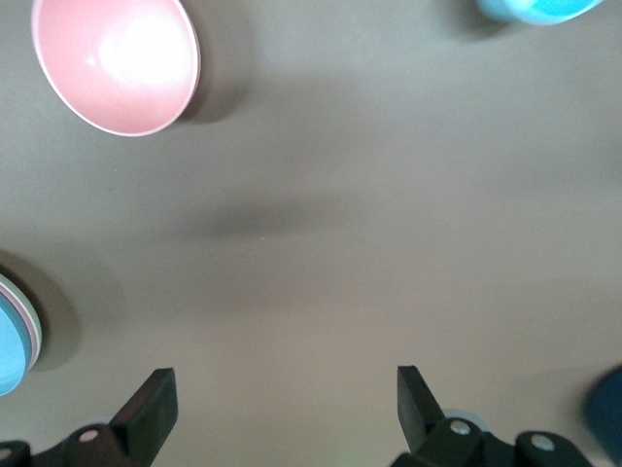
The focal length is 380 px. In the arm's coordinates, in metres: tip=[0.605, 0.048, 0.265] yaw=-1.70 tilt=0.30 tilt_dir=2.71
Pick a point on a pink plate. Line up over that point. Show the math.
Pink plate: at (120, 58)
Going straight down, the gripper lands at: (322, 195)
Offset right in the image ≈ -0.190 m
Offset up in the image ≈ 0.137 m
Image right, in the arm's axes = (cos(yaw), sin(yaw)) = (cos(-1.70), sin(-1.70)) = (-0.129, -0.992)
Image up, in the arm's axes = (-sin(yaw), cos(yaw)) = (0.992, -0.129)
Move = offset right × image right + offset up × image up = -0.190 × (-0.129, -0.992) + 0.137 × (0.992, -0.129) = (0.160, 0.171) m
Target = tip + move = (0.605, 0.048) + (0.160, 0.171) = (0.765, 0.219) m
Distance to move = √(0.160² + 0.171²) = 0.234 m
Lined up before the move (within 0.02 m)? 0.234 ≥ 0.02, so no
